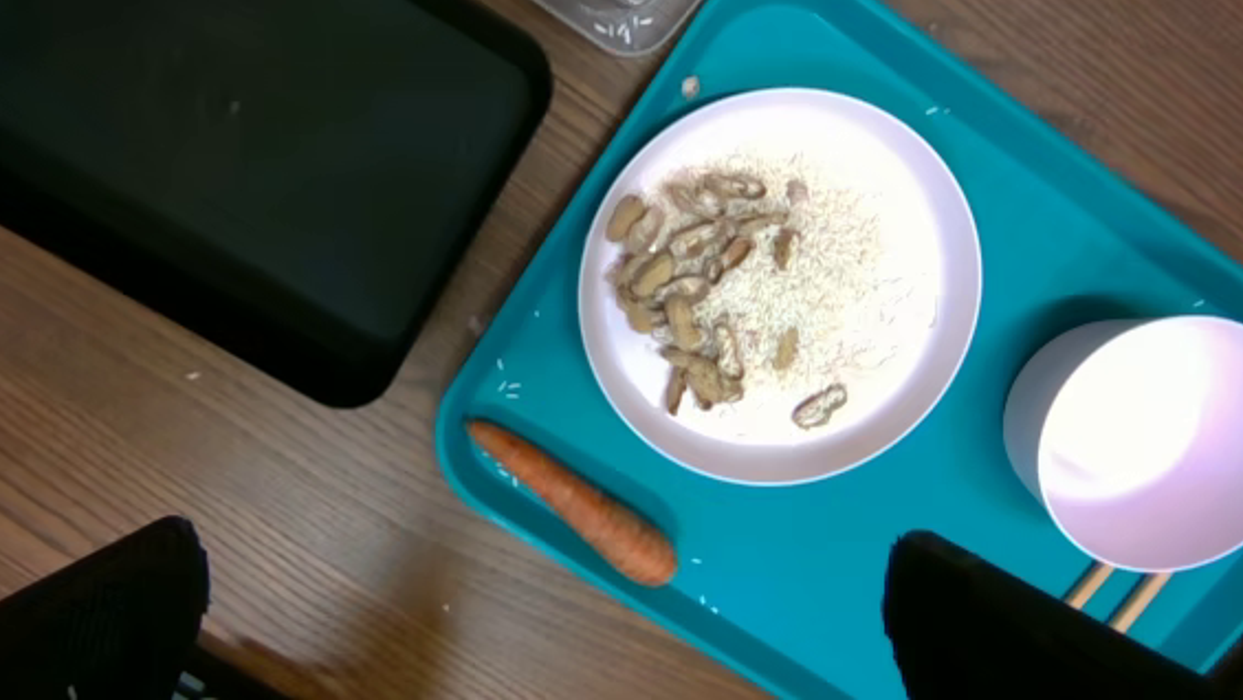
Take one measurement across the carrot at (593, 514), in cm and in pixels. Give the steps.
Physical size ≈ 12.4 cm
Edge pixels: (476, 421), (671, 576)
Size in pixels = sqrt((671 - 476)^2 + (576 - 421)^2) = 249 px
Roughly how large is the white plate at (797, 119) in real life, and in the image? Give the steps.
Physical size ≈ 18.7 cm
Edge pixels: (579, 286), (980, 286)
Size in pixels = 980 - 579 = 401 px
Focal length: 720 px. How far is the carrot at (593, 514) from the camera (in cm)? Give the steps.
Distance = focal length * physical size / size in pixels = 720 * 12.4 / 249 = 35.9 cm
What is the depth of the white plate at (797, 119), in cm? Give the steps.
Distance = focal length * physical size / size in pixels = 720 * 18.7 / 401 = 33.6 cm
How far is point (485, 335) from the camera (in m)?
0.342
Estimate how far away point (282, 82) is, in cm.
33.5
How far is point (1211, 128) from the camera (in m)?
0.338
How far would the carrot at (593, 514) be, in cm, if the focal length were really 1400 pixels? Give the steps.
Distance = focal length * physical size / size in pixels = 1400 * 12.4 / 249 = 69.7 cm
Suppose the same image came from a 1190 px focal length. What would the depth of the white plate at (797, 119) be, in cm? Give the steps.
Distance = focal length * physical size / size in pixels = 1190 * 18.7 / 401 = 55.5 cm
